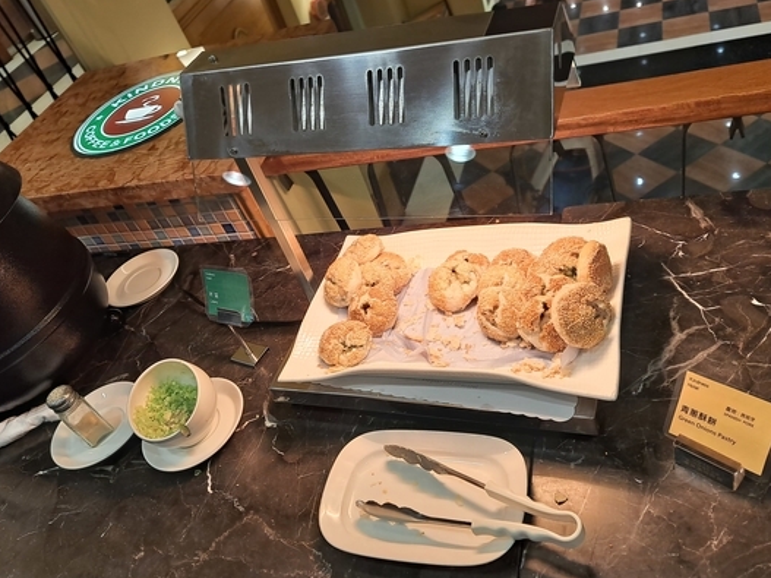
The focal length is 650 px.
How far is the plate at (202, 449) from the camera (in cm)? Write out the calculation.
Edge pixels: (153, 468), (240, 389)
True span ≈ 16.6 cm
Span in the image = √((240 − 153)² + (468 − 389)²) = 118 px
Depth = focal length × true span ÷ span in the image = 650 × 16.6 ÷ 118 = 91.4 cm
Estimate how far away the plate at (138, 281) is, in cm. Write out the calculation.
Edge pixels: (108, 297), (178, 256)
True span ≈ 15.3 cm
Span in the image = √((178 − 108)² + (297 − 256)²) = 81 px
Depth = focal length × true span ÷ span in the image = 650 × 15.3 ÷ 81 = 122.8 cm
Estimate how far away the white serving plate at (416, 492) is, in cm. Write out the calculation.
Edge pixels: (322, 494), (523, 512)
True span ≈ 22.8 cm
Span in the image = √((523 − 322)² + (512 − 494)²) = 202 px
Depth = focal length × true span ÷ span in the image = 650 × 22.8 ÷ 202 = 73.4 cm
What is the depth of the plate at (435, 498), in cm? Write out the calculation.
Edge pixels: (321, 493), (524, 514)
True span ≈ 23.0 cm
Span in the image = √((524 − 321)² + (514 − 493)²) = 204 px
Depth = focal length × true span ÷ span in the image = 650 × 23.0 ÷ 204 = 73.3 cm
